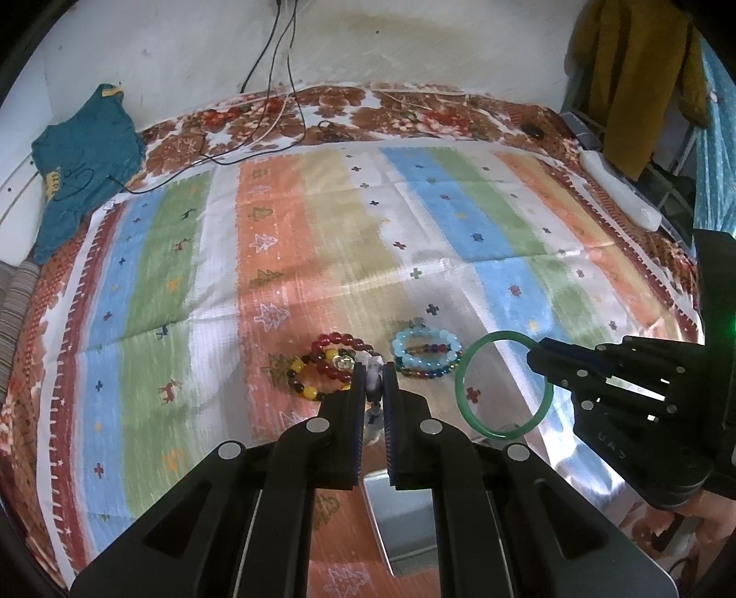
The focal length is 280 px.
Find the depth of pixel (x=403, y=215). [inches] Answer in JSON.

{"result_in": 17.4}

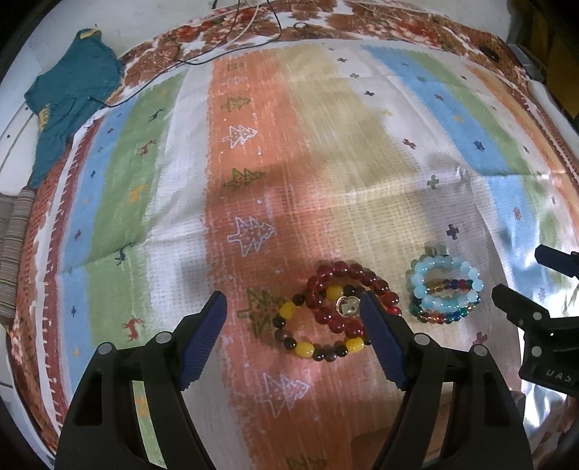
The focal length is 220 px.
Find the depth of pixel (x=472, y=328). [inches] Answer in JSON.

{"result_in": 5.7}

